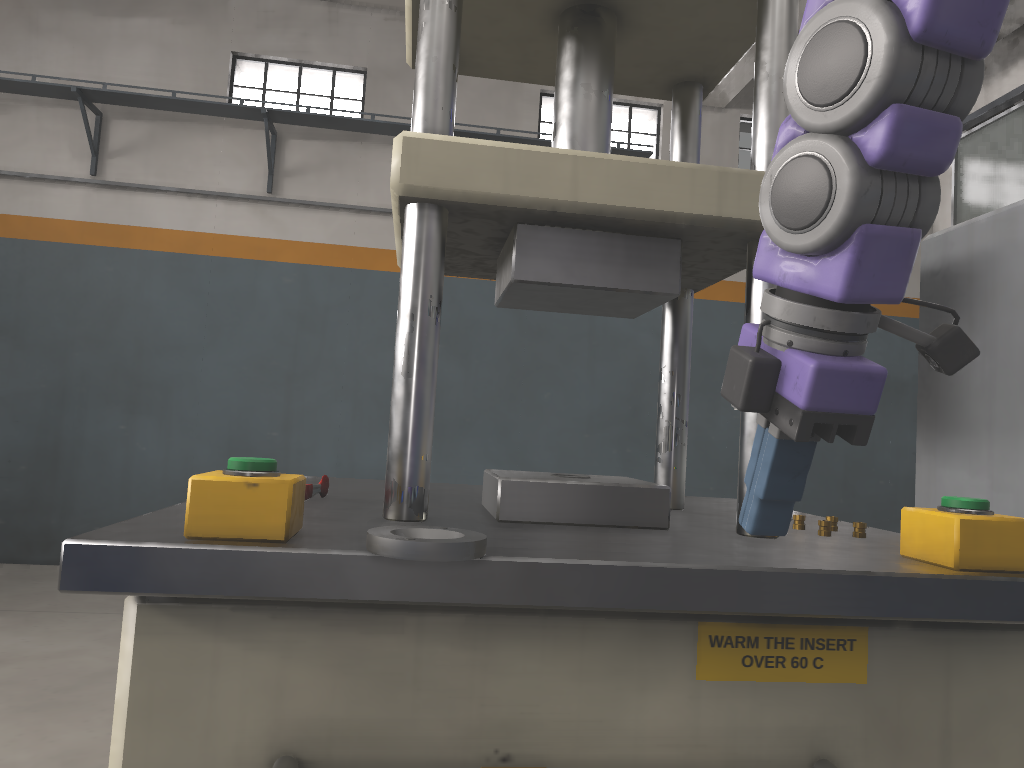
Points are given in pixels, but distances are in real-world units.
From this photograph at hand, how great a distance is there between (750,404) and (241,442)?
4.759 m

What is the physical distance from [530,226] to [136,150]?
4879 millimetres

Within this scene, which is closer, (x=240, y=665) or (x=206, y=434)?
(x=240, y=665)

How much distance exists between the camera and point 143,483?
4.716 metres

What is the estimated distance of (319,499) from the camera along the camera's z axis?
0.953m

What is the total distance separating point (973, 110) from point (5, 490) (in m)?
6.926

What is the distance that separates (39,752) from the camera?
6.908 feet

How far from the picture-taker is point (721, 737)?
25.40 inches

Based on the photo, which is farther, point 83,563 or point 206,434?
point 206,434

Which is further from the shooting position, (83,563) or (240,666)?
(240,666)

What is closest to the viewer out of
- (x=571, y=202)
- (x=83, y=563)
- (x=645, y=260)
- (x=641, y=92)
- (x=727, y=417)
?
(x=83, y=563)

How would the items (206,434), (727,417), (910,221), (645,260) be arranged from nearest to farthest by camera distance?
1. (910,221)
2. (645,260)
3. (206,434)
4. (727,417)

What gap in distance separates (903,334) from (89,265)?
17.247 ft

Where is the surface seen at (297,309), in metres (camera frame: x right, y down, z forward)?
(-1.418, -0.493, 4.908)

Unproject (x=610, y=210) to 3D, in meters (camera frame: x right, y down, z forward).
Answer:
(0.106, -0.187, 0.802)

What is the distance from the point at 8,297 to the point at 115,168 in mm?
1052

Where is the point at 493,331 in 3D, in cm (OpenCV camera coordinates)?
(-12.6, -35.9, 507.2)

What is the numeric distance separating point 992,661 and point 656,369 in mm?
4575

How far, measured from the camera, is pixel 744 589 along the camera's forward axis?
615 mm

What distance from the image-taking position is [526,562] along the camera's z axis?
1.943 feet

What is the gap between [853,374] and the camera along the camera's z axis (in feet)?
1.411

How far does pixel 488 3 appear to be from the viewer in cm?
99.2

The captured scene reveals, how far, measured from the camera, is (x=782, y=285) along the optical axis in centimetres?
45.3
